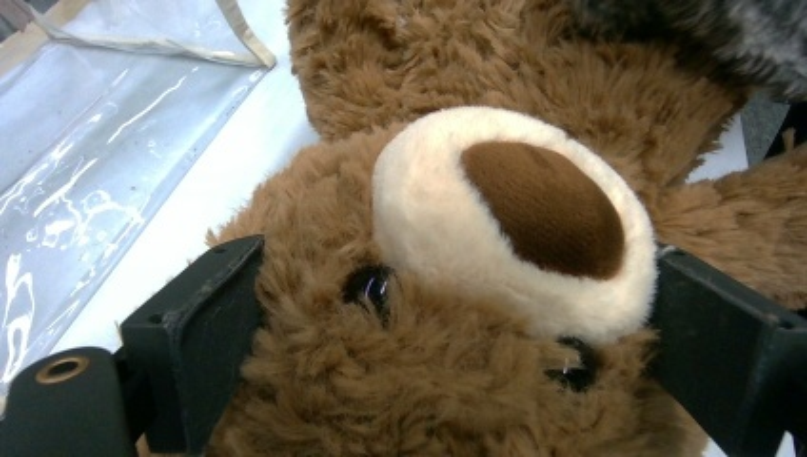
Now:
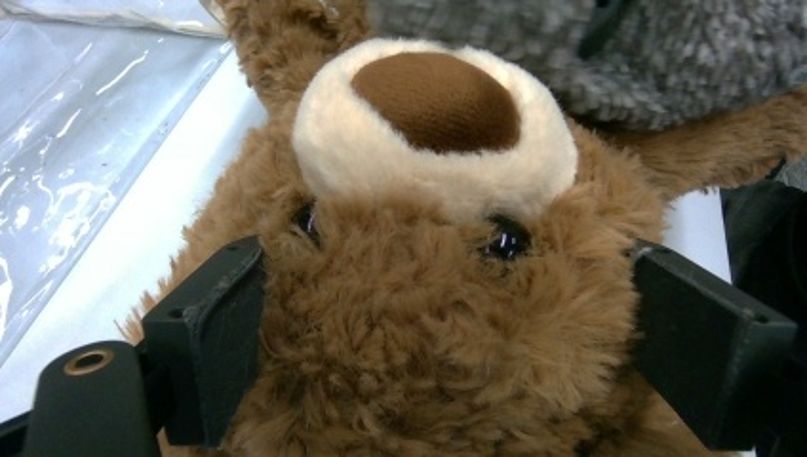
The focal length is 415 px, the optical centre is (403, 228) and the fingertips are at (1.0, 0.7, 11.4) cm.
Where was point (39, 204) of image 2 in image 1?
[67, 223]
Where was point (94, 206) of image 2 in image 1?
[121, 228]
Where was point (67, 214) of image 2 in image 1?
[95, 233]
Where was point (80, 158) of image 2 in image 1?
[110, 181]
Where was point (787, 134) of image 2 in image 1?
out of view
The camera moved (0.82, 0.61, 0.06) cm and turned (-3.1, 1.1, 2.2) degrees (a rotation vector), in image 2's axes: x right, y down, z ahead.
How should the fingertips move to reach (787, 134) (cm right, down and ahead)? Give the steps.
Same point in image 1: out of view, so can't triangulate
Estimated depth ~ 12.3 cm
Right of the camera = (x - centre x) * depth / focal length = (787 - 403) * 12.3 / 415 = 11.4 cm
Down from the camera = (y - centre y) * depth / focal length = (134 - 228) * 12.3 / 415 = -2.8 cm
From the fingertips = (right, down, depth) - fingertips = (11.4, -2.8, 12.3) - (1.0, 0.7, 11.4) = (10.4, -3.5, 0.9) cm
Between the fingers? no
